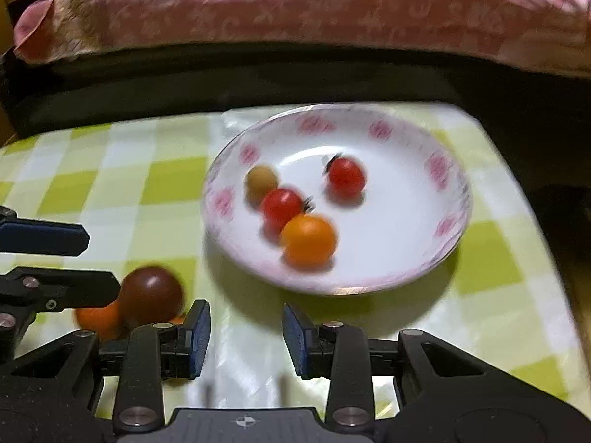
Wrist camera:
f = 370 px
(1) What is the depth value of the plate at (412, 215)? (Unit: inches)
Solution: around 9.2 in
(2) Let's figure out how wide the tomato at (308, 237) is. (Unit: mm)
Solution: around 34 mm
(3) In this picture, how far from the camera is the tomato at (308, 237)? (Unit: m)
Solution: around 0.210 m
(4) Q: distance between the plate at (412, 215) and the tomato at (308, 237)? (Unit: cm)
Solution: around 8.3 cm
